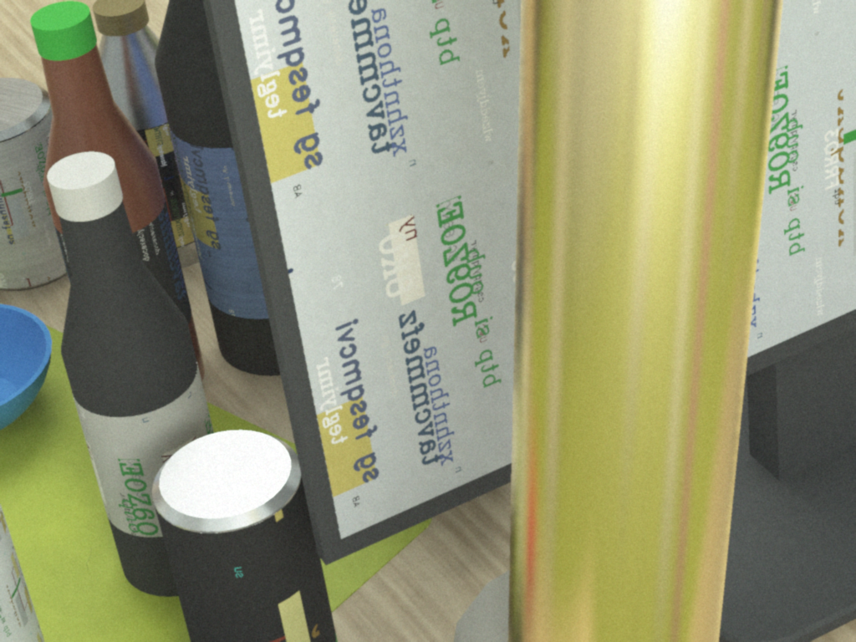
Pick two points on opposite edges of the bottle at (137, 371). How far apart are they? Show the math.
Real size ≈ 5.9 cm
Opposite edges: (72, 390), (195, 355)
Apparent size = sqrt((195 - 72)^2 + (390 - 355)^2) = 128 px
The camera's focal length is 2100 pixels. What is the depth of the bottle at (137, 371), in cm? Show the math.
Depth = focal length * real size / apparent size = 2100 * 5.9 / 128 = 96.8 cm
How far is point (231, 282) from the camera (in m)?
1.137
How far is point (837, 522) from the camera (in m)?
1.007
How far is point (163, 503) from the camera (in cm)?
90.5
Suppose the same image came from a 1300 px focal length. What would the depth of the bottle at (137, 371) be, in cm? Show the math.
Depth = focal length * real size / apparent size = 1300 * 5.9 / 128 = 59.9 cm
